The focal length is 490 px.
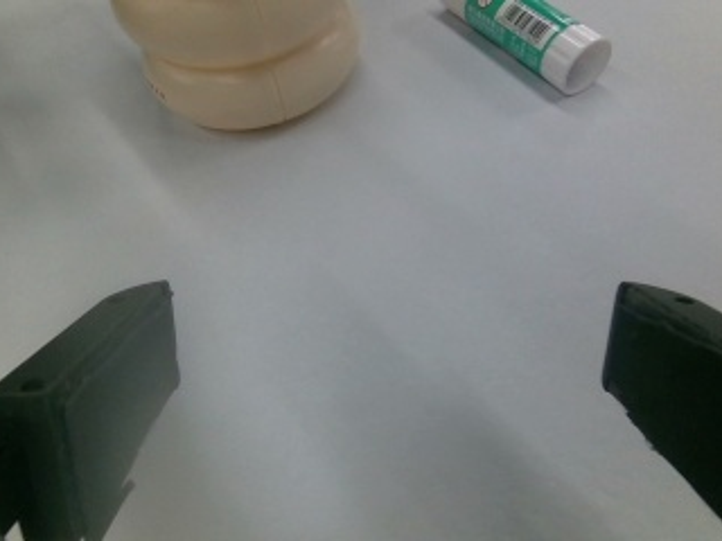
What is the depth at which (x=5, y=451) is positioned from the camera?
0.193 feet

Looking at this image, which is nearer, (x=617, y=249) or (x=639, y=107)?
(x=617, y=249)

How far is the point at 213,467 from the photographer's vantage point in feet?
0.466

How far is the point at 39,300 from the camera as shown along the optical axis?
0.597 ft

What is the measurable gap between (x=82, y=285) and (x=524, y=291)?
16.3 centimetres

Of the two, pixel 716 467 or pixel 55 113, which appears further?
pixel 55 113

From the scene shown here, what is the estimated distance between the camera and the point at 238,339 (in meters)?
0.166

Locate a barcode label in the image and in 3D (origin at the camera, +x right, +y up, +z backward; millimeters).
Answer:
[526, 30], at (73, 106, -217)

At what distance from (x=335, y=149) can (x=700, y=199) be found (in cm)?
14.1

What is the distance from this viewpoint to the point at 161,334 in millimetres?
87

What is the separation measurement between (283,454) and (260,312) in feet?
0.163

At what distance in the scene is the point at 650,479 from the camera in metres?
0.131

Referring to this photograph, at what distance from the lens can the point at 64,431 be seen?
60 millimetres

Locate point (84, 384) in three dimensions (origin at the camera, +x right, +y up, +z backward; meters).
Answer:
(-0.037, -0.015, -0.064)

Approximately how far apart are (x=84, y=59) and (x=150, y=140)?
0.098 meters

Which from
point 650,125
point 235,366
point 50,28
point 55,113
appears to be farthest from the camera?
point 50,28

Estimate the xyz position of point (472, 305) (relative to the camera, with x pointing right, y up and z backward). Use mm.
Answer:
(37, -12, -165)

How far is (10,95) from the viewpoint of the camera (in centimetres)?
26.3
